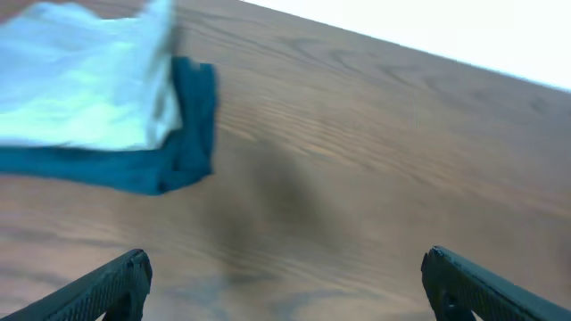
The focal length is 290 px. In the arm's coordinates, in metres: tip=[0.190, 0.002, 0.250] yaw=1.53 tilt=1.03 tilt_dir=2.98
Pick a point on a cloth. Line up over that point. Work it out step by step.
Cloth: at (78, 103)
Where the gripper would land: (238, 318)
Offset right in the image ≈ -0.200 m
Offset up in the image ≈ 0.199 m
Image right, in the arm's axes = (cos(yaw), sin(yaw)) = (cos(1.53), sin(1.53)) = (0.041, 0.999)
Image up, in the arm's axes = (-sin(yaw), cos(yaw)) = (-0.999, 0.041)
Move = offset right × image right + offset up × image up = -0.200 × (0.041, 0.999) + 0.199 × (-0.999, 0.041) = (-0.207, -0.192) m
Target = tip + move = (0.190, 0.002) + (-0.207, -0.192) = (-0.017, -0.190) m
Length of the move = √((-0.207)² + (-0.192)²) = 0.282 m
Lined up to begin with (within 0.02 m)? 0.282 ≥ 0.02, so no
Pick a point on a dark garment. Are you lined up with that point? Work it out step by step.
Dark garment: at (145, 172)
Where the gripper would land: (238, 318)
Offset right in the image ≈ -0.122 m
Offset up in the image ≈ 0.142 m
Image right, in the arm's axes = (cos(yaw), sin(yaw)) = (cos(1.53), sin(1.53)) = (0.041, 0.999)
Image up, in the arm's axes = (-sin(yaw), cos(yaw)) = (-0.999, 0.041)
Move = offset right × image right + offset up × image up = -0.122 × (0.041, 0.999) + 0.142 × (-0.999, 0.041) = (-0.147, -0.116) m
Target = tip + move = (0.190, 0.002) + (-0.147, -0.116) = (0.043, -0.114) m
Length of the move = √((-0.147)² + (-0.116)²) = 0.187 m
Lined up (within 0.02 m)? 0.187 ≥ 0.02, so no
